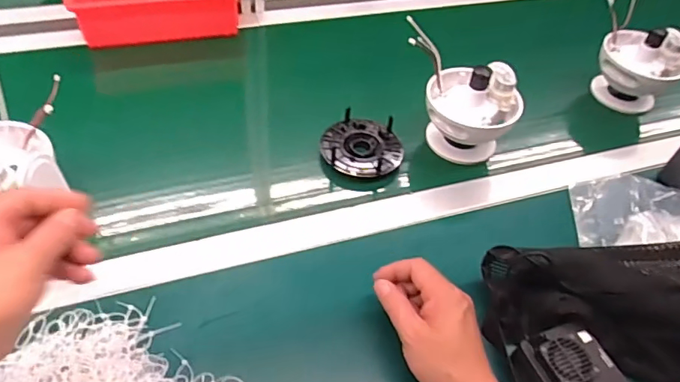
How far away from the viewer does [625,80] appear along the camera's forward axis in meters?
0.665

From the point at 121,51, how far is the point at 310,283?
19.56 inches

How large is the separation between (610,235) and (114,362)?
51.3cm

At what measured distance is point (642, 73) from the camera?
0.638 m

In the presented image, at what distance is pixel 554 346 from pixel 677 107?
1.990 ft

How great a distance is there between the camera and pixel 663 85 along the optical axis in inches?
24.78

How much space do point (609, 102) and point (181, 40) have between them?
640 mm

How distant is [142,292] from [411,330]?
0.264 metres

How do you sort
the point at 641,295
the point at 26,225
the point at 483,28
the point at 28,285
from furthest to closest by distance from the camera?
the point at 483,28 > the point at 641,295 > the point at 26,225 > the point at 28,285

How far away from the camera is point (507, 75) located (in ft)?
1.931

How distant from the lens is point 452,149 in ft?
2.044

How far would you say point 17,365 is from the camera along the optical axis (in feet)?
1.353

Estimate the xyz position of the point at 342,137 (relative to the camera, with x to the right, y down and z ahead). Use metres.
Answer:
(0.003, -0.067, 0.620)

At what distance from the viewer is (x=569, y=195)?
58.2cm

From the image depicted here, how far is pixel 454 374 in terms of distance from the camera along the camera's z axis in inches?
15.14

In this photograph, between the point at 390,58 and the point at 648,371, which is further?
the point at 390,58

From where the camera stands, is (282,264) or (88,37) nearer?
(282,264)

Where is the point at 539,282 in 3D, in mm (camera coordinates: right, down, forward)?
(180, 83, 443)

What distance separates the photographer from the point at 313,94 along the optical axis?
106.7 cm

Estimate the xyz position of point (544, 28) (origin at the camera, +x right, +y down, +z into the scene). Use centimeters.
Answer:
(31.4, -24.9, 75.1)

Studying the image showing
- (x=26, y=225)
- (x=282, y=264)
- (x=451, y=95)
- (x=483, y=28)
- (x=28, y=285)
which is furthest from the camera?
(x=483, y=28)

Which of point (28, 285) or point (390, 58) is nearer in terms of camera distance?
point (28, 285)

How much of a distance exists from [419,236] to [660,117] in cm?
58.1
